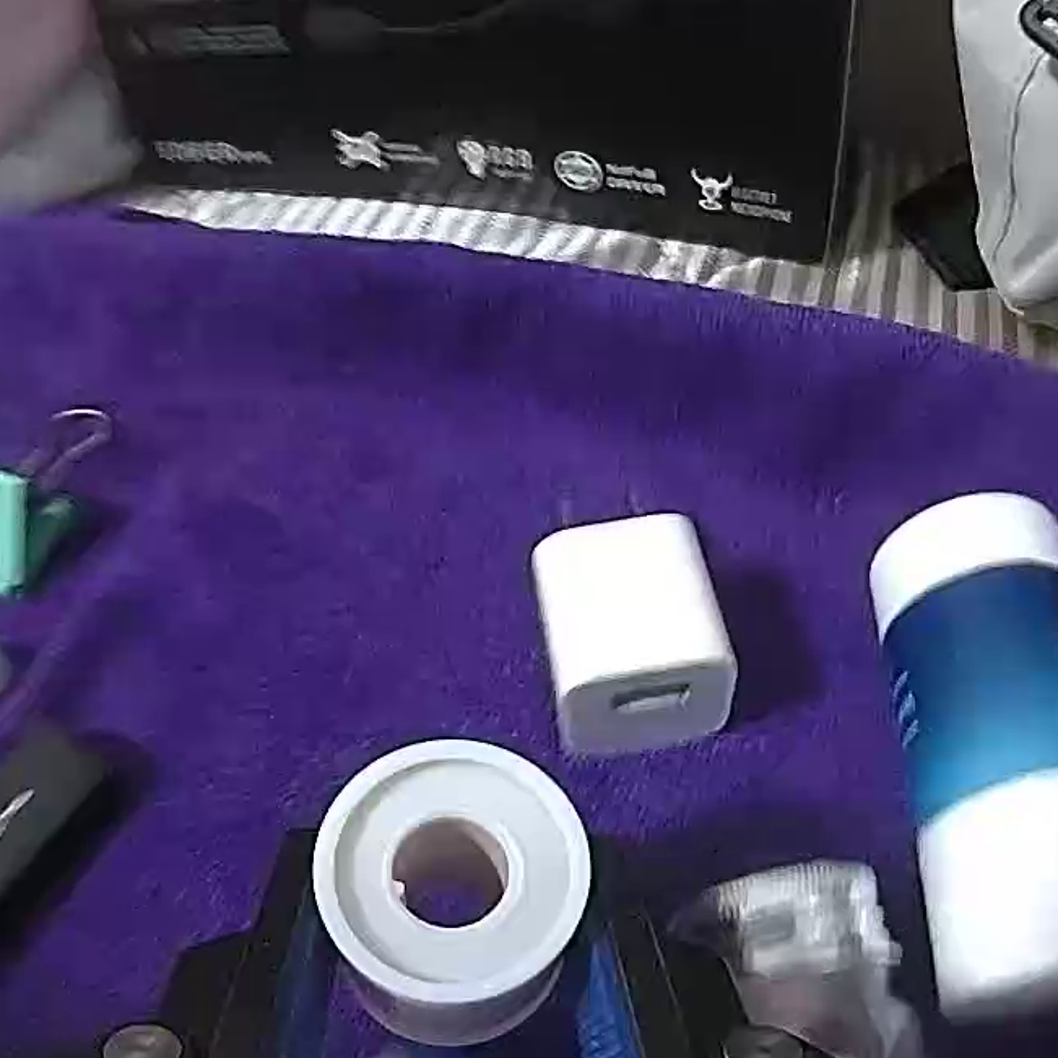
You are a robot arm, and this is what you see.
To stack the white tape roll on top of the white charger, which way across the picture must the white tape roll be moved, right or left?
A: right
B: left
A
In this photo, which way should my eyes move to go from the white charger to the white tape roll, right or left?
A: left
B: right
A
